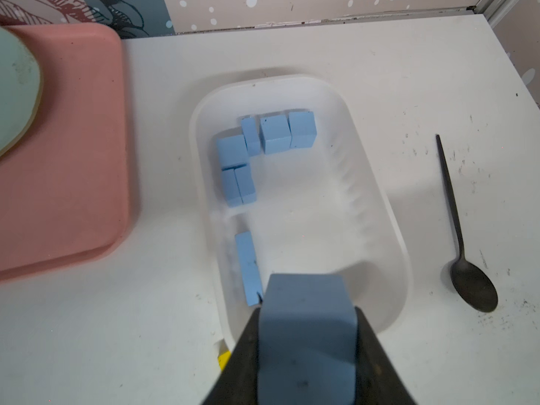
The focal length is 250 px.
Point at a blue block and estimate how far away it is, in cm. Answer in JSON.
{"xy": [308, 316], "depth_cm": 7.6}
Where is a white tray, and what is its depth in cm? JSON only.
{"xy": [320, 223], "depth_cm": 28.4}
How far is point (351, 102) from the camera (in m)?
0.35
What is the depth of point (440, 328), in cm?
27.1
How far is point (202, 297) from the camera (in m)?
0.24
